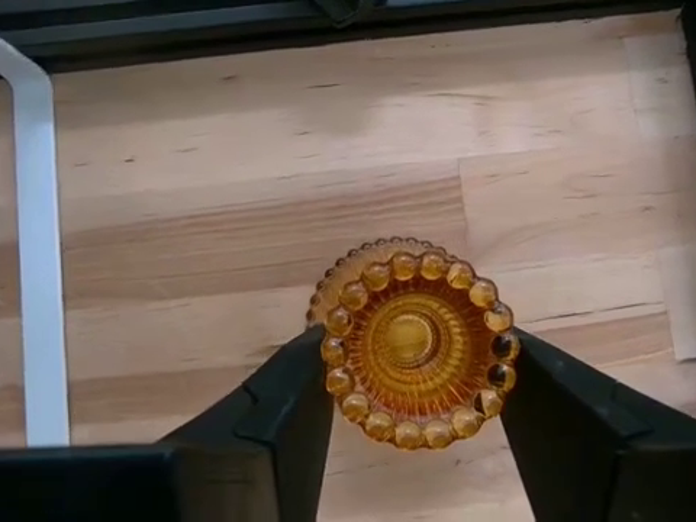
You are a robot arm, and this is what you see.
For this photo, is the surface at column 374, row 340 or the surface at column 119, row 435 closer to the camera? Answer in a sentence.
The nearer to the camera, of the surface at column 374, row 340 and the surface at column 119, row 435, is the surface at column 374, row 340.
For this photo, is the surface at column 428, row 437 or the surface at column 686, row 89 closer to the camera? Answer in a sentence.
The nearer to the camera, of the surface at column 428, row 437 and the surface at column 686, row 89, is the surface at column 428, row 437.
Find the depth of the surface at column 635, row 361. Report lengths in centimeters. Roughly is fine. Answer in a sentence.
From where the picture was taken, the surface at column 635, row 361 is about 18 centimetres away.
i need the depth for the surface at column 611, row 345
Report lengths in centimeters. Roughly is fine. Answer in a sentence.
From where the picture was taken, the surface at column 611, row 345 is about 18 centimetres away.
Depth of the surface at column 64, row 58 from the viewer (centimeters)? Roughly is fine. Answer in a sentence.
The surface at column 64, row 58 has a depth from the camera of 19 centimetres.
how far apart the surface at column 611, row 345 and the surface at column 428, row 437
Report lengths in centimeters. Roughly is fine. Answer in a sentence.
The surface at column 611, row 345 and the surface at column 428, row 437 are 12 centimetres apart.
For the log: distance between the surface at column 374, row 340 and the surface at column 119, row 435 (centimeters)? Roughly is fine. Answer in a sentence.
The direct distance between the surface at column 374, row 340 and the surface at column 119, row 435 works out to 14 centimetres.
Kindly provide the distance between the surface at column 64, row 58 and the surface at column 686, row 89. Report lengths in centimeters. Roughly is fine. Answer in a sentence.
The estimated distance from the surface at column 686, row 89 to the surface at column 64, row 58 is 25 centimetres.
